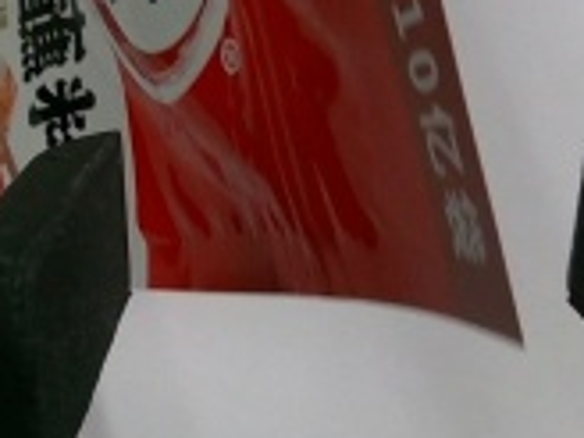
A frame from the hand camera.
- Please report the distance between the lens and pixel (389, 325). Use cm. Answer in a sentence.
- Measured from the camera, pixel (389, 325) is 28.8 cm away.
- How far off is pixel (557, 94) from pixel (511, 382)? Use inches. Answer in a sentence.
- Measured point to point, pixel (511, 382) and pixel (557, 94) are 4.8 in apart.
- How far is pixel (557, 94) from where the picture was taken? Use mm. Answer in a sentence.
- In camera coordinates, pixel (557, 94) has a depth of 329 mm.
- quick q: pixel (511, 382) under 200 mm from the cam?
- no
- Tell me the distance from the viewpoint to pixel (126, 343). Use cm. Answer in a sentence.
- Pixel (126, 343) sits 26.1 cm from the camera.
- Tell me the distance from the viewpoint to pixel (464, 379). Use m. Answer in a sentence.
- In camera coordinates, pixel (464, 379) has a depth of 0.292 m.
